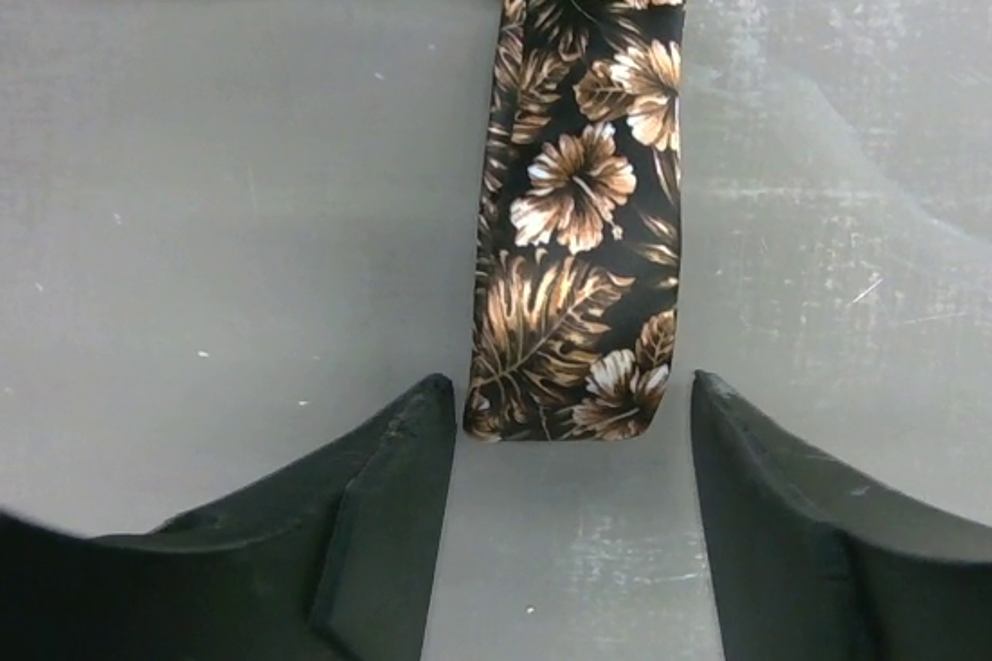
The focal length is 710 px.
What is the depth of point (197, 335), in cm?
17.4
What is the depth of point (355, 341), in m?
0.170
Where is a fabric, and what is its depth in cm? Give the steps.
Position in the image: (578, 229)
Edges: (487, 146), (678, 160)
Size in the image = √((678 − 487)² + (160 − 146)²) = 192 px
True size ≈ 3.5 cm
Depth = focal length × true size ÷ size in the image = 710 × 3.5 ÷ 192 = 12.9 cm
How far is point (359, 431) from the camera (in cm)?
11.0
